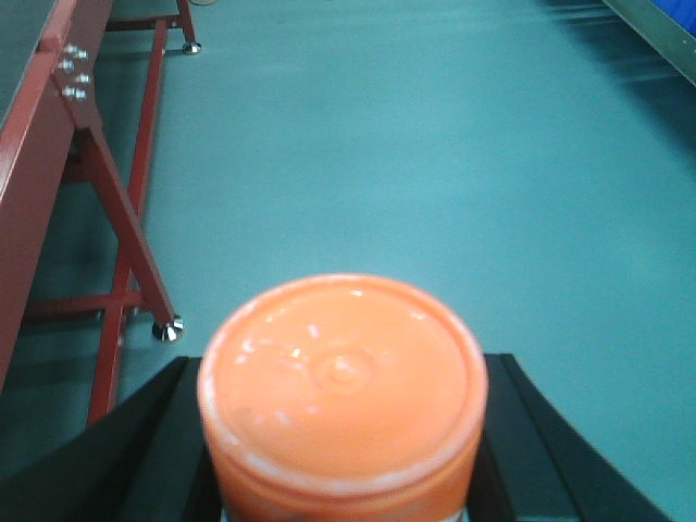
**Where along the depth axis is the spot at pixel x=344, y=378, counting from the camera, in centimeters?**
10.4 cm

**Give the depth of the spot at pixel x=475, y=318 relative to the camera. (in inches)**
51.4 in

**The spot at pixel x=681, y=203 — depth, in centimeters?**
166.3 cm

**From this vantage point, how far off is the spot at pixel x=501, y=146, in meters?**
1.780 m

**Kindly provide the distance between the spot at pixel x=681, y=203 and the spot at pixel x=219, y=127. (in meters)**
1.518 m

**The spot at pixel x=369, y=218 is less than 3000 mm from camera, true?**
yes

